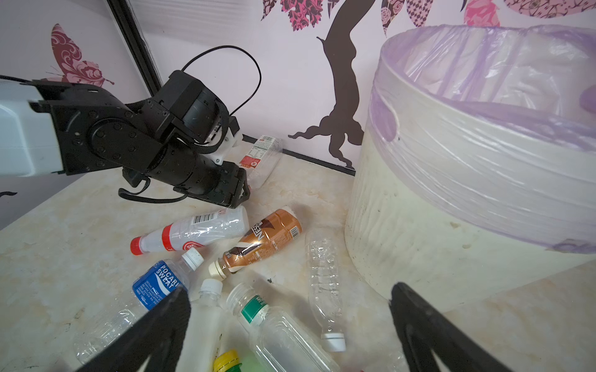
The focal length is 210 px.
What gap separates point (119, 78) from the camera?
0.589 meters

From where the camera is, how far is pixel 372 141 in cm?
22.9

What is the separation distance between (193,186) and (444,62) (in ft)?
1.286

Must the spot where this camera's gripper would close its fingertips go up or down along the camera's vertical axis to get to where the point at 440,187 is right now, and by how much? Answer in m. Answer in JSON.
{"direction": "up", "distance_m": 0.043}

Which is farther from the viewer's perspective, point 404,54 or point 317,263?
point 317,263

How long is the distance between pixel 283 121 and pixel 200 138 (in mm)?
336

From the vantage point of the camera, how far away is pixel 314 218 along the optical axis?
0.433m

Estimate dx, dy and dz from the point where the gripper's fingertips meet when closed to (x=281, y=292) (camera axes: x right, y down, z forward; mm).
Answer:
(-12, 127, 247)

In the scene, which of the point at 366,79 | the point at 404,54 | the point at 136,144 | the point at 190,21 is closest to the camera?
the point at 136,144

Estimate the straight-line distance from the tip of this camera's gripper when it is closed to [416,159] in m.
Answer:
0.146

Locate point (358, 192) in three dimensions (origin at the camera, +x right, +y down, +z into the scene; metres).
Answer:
(0.097, 0.021, 0.292)

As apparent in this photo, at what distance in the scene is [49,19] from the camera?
0.442 meters

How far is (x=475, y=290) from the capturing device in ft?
0.730

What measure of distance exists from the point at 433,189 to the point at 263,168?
0.364 meters

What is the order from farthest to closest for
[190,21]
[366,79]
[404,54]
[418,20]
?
[190,21], [366,79], [418,20], [404,54]

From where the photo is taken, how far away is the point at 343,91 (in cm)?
46.1

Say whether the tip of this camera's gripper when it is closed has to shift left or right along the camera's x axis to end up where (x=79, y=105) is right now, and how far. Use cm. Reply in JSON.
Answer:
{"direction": "left", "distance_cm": 16.8}

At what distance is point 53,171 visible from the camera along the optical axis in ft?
0.565

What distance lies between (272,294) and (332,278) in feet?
0.333

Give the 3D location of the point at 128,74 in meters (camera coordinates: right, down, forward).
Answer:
(-0.467, -0.277, 0.607)

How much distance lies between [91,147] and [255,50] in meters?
0.400

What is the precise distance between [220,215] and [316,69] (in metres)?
0.347

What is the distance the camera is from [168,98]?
0.768ft

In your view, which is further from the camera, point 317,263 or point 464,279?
point 317,263

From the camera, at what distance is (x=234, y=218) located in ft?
1.178

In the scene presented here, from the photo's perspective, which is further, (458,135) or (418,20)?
(418,20)

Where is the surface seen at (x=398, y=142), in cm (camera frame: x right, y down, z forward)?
(9.6, -2.8, 18.3)
